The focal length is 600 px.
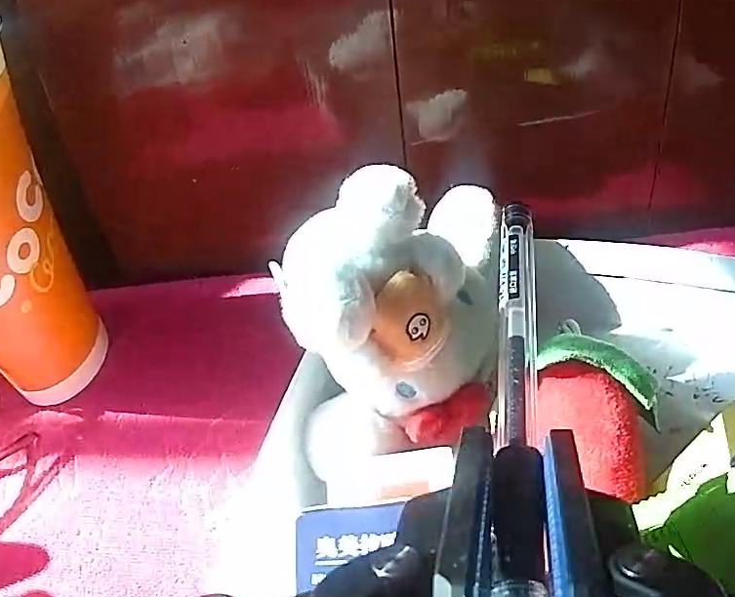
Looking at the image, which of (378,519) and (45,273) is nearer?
(378,519)

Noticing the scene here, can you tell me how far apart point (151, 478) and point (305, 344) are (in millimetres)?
116

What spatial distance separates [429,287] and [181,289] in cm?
17.6

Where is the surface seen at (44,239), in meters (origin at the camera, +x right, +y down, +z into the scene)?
(-0.143, -0.024, 0.235)

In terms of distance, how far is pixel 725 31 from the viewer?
214 mm

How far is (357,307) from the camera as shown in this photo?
0.170 meters

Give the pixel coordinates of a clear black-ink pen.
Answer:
(512, 330)

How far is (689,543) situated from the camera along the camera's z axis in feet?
0.466

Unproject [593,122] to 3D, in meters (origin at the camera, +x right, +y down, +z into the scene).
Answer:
(0.102, -0.082, 0.254)

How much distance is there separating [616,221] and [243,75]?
0.201 m

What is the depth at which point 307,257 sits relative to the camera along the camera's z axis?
0.593 ft

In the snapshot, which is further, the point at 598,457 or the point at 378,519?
the point at 598,457

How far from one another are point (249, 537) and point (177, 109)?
0.596 ft

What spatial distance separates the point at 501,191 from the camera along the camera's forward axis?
284mm

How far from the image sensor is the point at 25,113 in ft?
0.830

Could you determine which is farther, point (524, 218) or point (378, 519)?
point (524, 218)

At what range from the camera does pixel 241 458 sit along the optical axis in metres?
0.240

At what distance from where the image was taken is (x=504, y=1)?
8.53 inches
